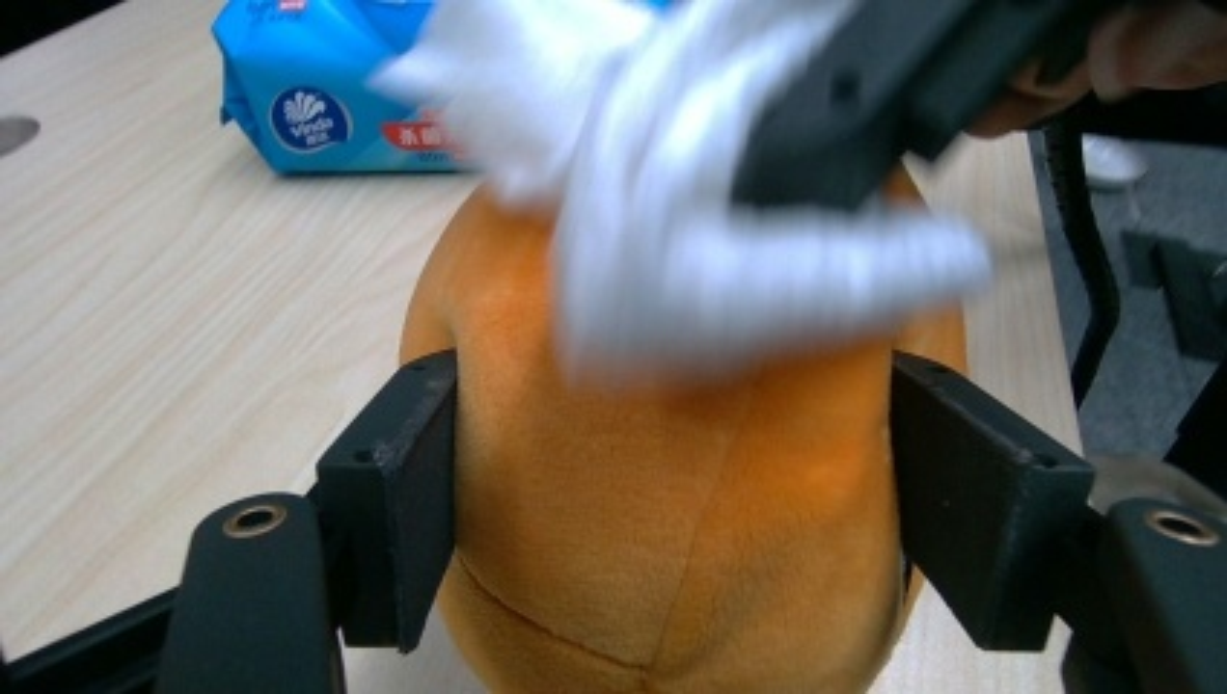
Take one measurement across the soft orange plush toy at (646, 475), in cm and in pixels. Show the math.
Actual size ≈ 5.9 cm
Endpoints: (458, 435), (899, 529)
Size in the image = √((899 - 458)² + (529 - 435)²) = 451 px
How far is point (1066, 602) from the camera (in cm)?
6.5
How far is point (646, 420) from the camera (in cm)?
7.3
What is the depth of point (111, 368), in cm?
22.5
